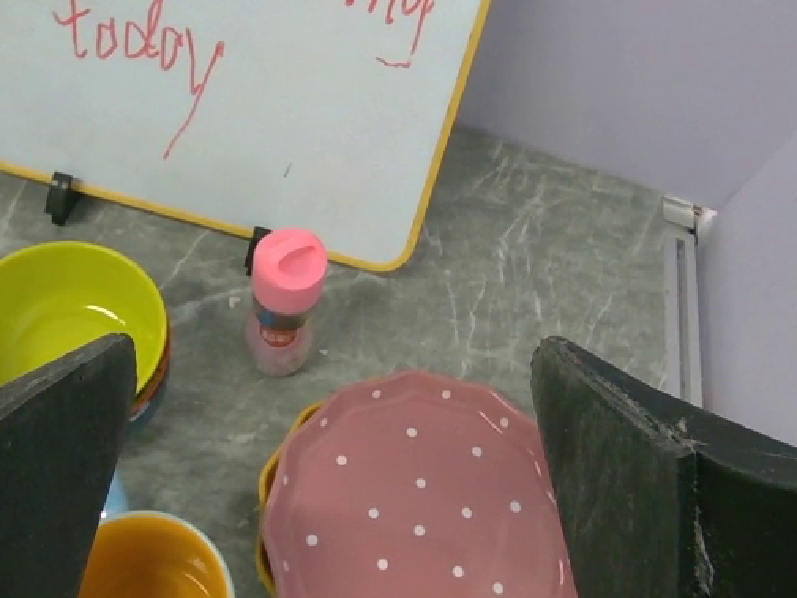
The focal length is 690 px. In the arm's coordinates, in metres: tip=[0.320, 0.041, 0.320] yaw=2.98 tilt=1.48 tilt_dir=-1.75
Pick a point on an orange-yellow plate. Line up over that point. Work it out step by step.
Orange-yellow plate: pixel (267, 483)
Spot straight below the gripper: (257, 593)
Error right in the picture ≈ 0.000 m
Error up in the picture ≈ 0.058 m
Picture right, in the arm's axes = (cos(yaw), sin(yaw)) = (cos(2.98), sin(2.98)) = (-0.987, 0.161)
Picture up, in the arm's axes = (-sin(yaw), cos(yaw)) = (-0.161, -0.987)
Move = error right × picture right + error up × picture up = 0.000 × (-0.987, 0.161) + 0.058 × (-0.161, -0.987) = (-0.009, -0.057) m
Target = tip + move = (0.320, 0.041) + (-0.009, -0.057) = (0.311, -0.016) m
Distance to move = √((-0.009)² + (-0.057)²) = 0.058 m
Lined up already (within 0.02 m)? 0.058 ≥ 0.02, so no
